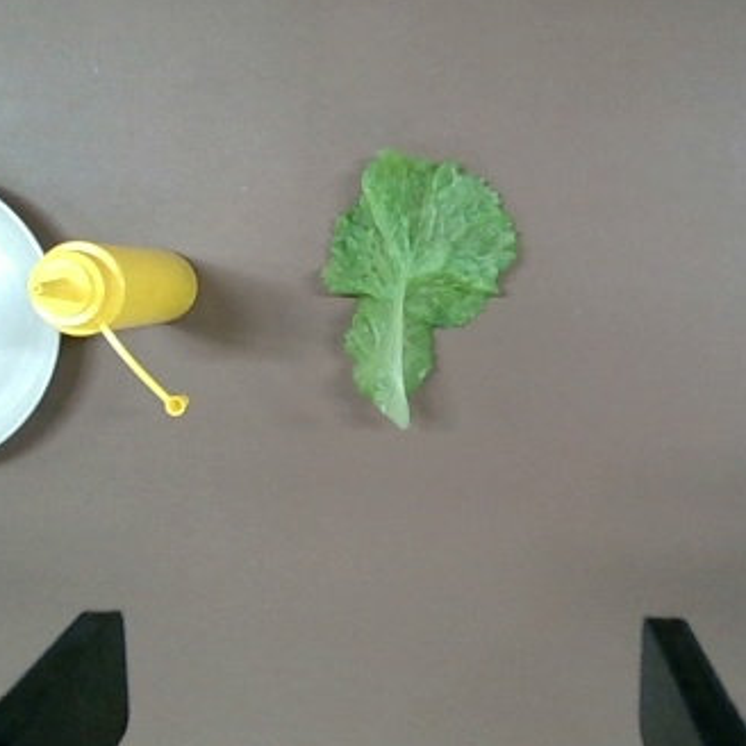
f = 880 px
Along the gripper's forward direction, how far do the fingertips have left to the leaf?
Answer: The axial distance from the jaws to the leaf is 41.1 cm.
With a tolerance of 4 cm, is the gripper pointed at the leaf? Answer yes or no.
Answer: no
